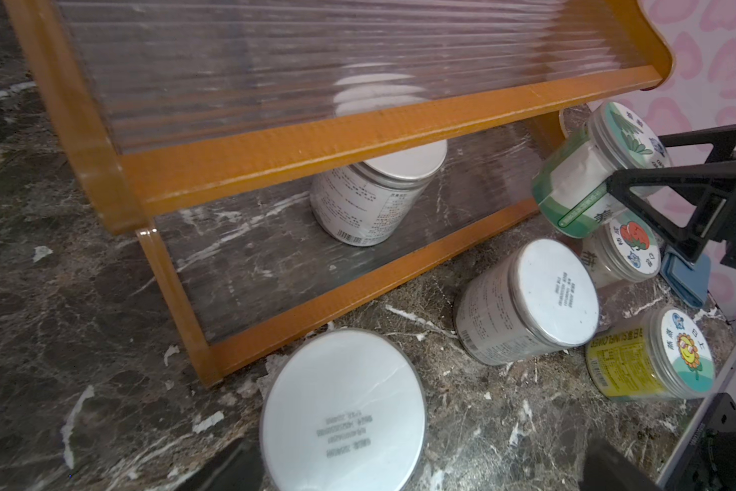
What's the lateral misalignment of the white-lidded container at 535,304 relative to the jaws?
=> 0.087 meters right
I'm aiming for the green-leaf-lidded container at 593,174: left or right from here?
=> right
How far should I advance the hand so its fingertips are level with the white-lidded container at 535,304?
=> about 0.149 meters
In gripper-forward terms, how far away is the green-leaf-lidded container at 593,174 from the tips?
=> about 0.222 meters
by how far is the green-leaf-lidded container at 593,174 above or below the gripper axis in the wrist cam image
=> 0.024 meters up
